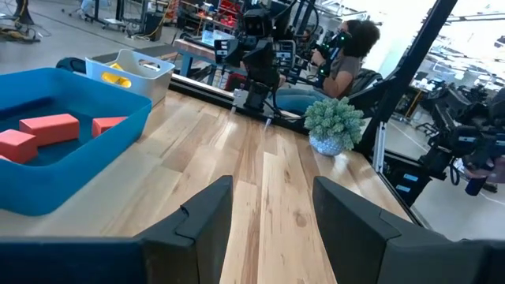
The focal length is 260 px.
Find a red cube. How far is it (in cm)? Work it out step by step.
Position in the image: (55, 128)
Edges: (48, 115), (52, 144)
Size in the image = √((52 - 48)² + (144 - 115)²) = 29 px
Actual size ≈ 4.1 cm
Distance from the camera = focal length · actual size / size in the image = 260 · 4.1 / 29 = 36.8 cm
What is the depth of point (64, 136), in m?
0.366
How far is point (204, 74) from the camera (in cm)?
236.9
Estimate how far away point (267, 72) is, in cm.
69.3
